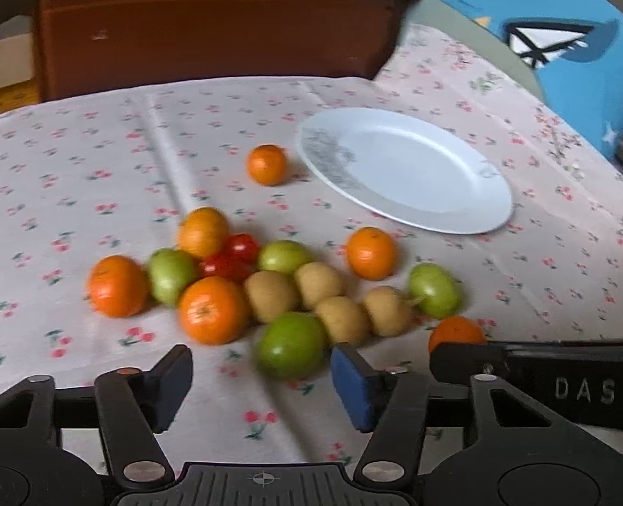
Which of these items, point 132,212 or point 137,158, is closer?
point 132,212

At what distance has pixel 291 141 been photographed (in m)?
0.357

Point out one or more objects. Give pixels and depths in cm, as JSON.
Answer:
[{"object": "green fruit", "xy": [292, 343], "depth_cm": 17.5}, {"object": "blue cushion", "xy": [553, 36], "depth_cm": 31.3}, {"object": "brown wooden cabinet", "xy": [209, 24], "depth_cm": 37.7}, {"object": "plate", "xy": [401, 166], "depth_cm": 35.6}]

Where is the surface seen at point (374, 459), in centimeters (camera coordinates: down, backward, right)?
(3.7, -6.6, 1.2)

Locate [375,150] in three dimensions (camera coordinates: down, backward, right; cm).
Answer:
(-9.4, -36.7, 6.0)

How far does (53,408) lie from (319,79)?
47.8 centimetres

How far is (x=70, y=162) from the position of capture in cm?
27.9

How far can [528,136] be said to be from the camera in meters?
0.371

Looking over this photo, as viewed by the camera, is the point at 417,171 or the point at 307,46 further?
the point at 307,46

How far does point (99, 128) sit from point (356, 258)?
260 millimetres

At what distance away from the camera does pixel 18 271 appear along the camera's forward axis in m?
0.194

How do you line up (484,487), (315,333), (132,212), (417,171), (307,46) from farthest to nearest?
1. (307,46)
2. (417,171)
3. (132,212)
4. (315,333)
5. (484,487)

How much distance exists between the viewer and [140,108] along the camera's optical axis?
35.6cm

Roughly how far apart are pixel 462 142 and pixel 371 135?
0.339 ft

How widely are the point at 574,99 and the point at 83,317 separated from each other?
437 mm

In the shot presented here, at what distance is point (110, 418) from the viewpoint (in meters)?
0.072

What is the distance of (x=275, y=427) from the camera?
166 mm

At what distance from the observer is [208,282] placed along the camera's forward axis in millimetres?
186
